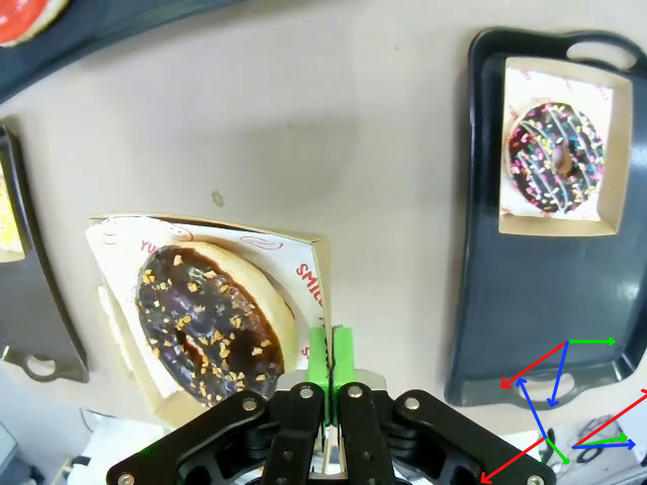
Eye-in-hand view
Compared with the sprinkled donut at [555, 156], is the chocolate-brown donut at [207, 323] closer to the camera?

yes

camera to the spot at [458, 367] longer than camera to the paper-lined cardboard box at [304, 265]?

yes

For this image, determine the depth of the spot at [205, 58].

11.0 inches

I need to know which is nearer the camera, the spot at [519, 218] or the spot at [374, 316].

the spot at [519, 218]

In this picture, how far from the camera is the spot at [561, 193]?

9.9 inches

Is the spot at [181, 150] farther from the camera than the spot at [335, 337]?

yes

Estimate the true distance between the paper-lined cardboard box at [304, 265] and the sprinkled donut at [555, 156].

9.2 inches

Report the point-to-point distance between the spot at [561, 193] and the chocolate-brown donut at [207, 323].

10.8 inches

